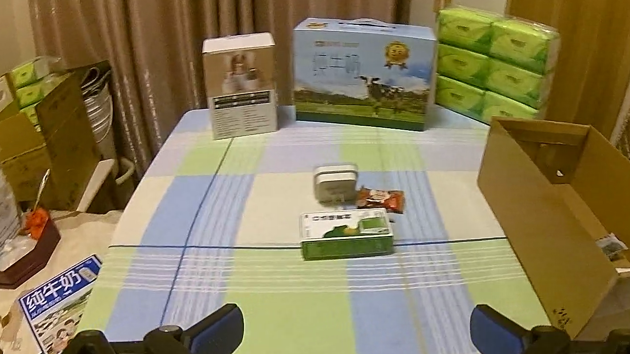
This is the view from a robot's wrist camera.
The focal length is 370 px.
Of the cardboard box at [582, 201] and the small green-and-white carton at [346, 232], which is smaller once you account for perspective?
the small green-and-white carton
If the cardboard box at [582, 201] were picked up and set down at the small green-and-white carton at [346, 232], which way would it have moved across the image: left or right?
left
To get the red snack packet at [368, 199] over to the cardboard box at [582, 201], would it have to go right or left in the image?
right
